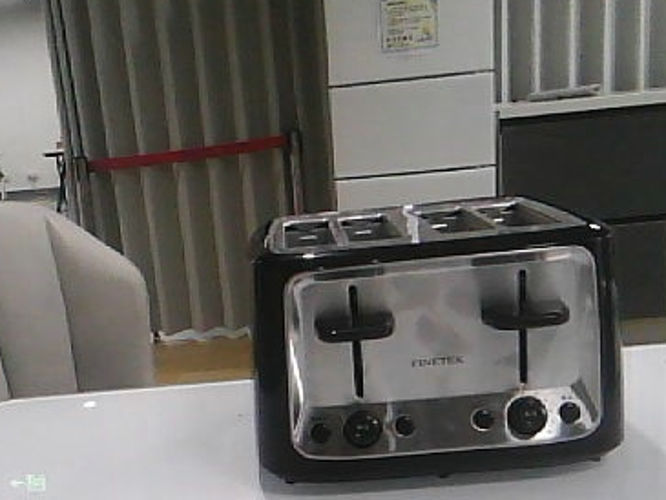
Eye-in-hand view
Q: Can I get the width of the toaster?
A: I'd put it at 24.7 centimetres.
